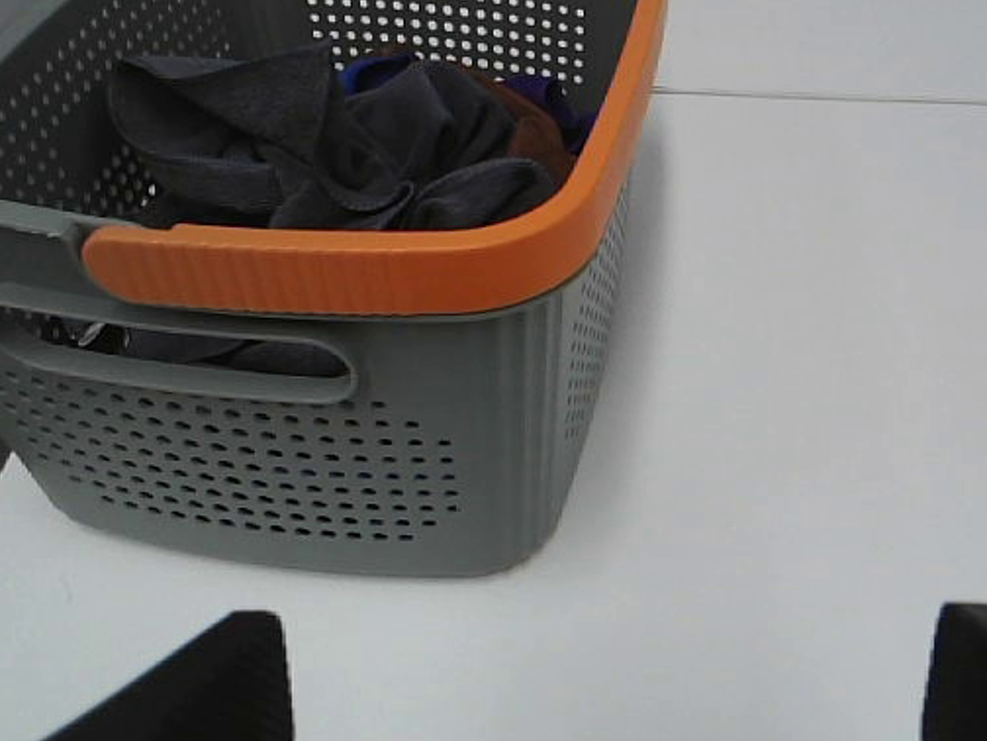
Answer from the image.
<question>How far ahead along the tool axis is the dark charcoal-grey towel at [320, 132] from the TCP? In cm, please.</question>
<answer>34.8 centimeters</answer>
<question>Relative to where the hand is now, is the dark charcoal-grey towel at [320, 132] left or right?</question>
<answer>Left</answer>
